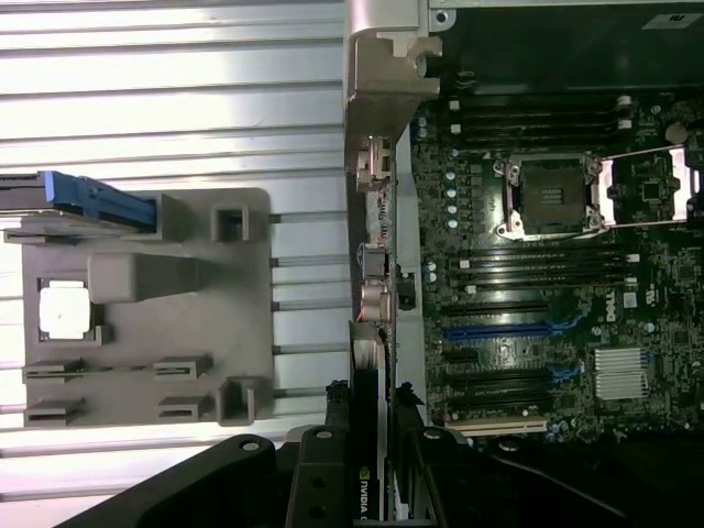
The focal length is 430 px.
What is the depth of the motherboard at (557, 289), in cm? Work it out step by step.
Actual size ≈ 30.3 cm
Edges: (557, 96), (557, 441)
Size in pixels = 441 - 96 = 345 px
Distance = focal length · actual size / size in pixels = 430 · 30.3 / 345 = 37.8 cm
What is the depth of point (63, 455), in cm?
39.0
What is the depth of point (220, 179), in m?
0.393
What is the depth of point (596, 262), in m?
0.379
